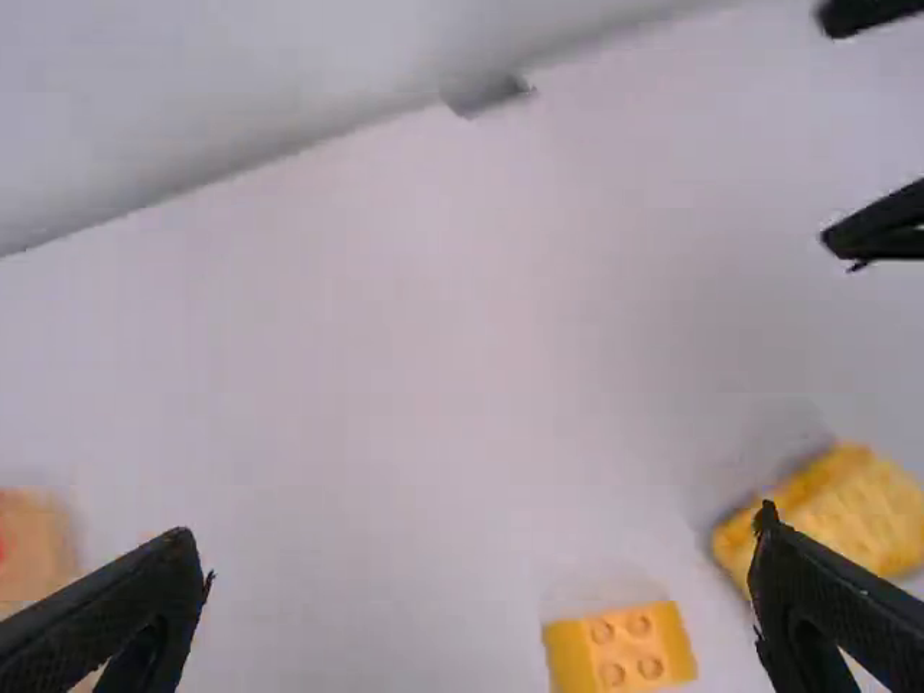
- What's the planar correction from the current tool axis to the small yellow brick? Reply in plain English.
- Roughly 6.1 cm right and 14.5 cm down.
- how far till the fingertips are even with the small yellow brick
Reply in plain English.
- Something like 8.7 cm.
